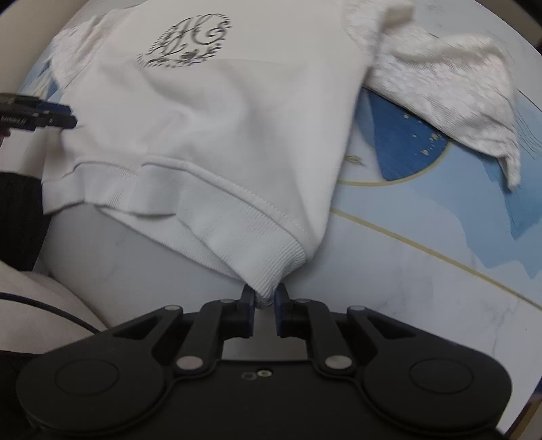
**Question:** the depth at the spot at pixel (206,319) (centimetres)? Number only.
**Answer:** 8.0

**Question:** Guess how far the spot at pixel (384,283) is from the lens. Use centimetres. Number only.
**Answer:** 18.7

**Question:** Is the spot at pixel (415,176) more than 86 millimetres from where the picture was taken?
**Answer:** yes

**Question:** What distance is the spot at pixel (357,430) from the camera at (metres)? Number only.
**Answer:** 0.035

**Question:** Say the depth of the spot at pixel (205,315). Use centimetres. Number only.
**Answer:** 8.3

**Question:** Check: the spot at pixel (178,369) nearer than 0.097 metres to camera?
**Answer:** yes

